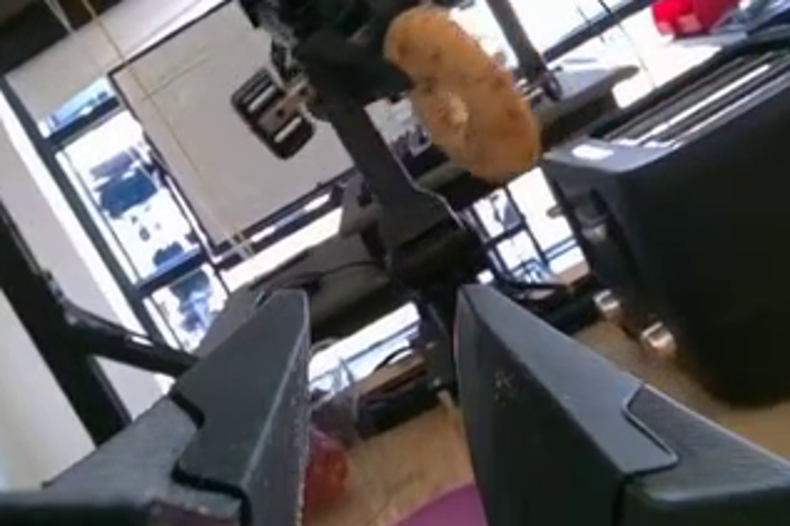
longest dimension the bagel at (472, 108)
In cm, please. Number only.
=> 11.1
